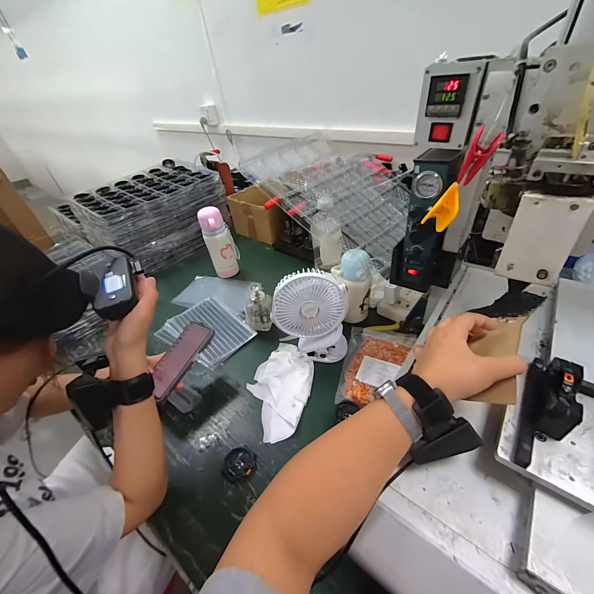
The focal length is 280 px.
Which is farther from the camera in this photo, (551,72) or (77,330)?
(77,330)

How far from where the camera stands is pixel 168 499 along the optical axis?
42.3 centimetres

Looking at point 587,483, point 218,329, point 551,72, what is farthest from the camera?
point 218,329

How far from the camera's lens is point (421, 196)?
0.472 metres

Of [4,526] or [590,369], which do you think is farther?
[590,369]

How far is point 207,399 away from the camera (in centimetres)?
56.8

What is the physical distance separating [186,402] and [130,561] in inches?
10.62

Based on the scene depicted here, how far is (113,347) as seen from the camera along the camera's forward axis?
1.165 feet

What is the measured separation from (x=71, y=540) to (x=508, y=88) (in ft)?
2.377

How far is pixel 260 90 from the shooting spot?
1.231m

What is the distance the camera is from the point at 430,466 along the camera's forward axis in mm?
302

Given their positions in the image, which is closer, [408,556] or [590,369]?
[408,556]

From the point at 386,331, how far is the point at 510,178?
0.406 meters

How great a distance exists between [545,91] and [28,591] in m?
0.731

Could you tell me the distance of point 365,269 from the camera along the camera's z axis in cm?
60.2

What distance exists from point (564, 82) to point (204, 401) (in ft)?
2.239

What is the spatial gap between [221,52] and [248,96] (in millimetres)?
182

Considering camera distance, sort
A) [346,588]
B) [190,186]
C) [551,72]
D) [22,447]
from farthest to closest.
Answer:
[190,186] > [22,447] > [346,588] > [551,72]

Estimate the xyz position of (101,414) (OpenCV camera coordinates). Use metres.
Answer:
(-0.242, 0.147, 0.349)

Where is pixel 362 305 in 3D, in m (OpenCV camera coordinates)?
(0.158, 0.021, 0.663)

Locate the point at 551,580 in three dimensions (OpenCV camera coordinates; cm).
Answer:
(20.5, 22.9, 21.4)

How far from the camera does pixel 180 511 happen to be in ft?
1.351

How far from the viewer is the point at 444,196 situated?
373mm
